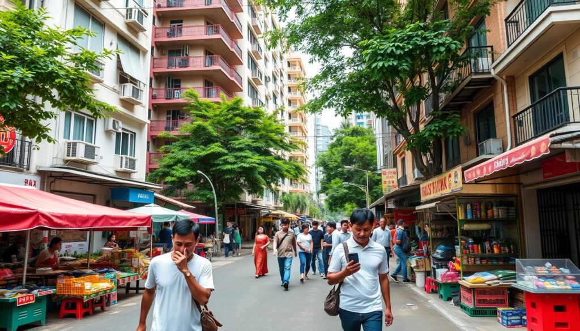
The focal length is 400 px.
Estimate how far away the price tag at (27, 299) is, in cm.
691.4
